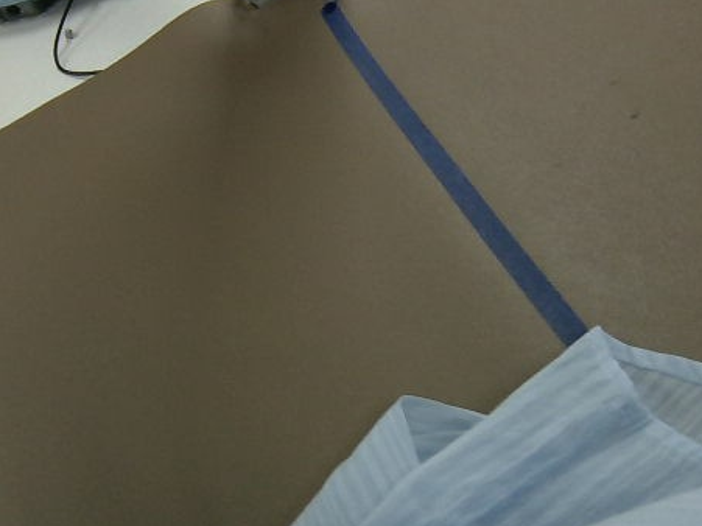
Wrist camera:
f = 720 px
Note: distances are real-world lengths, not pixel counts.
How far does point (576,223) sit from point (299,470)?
13.7 cm
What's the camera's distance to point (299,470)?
25.2 cm
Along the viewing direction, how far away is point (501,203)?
28.8 cm
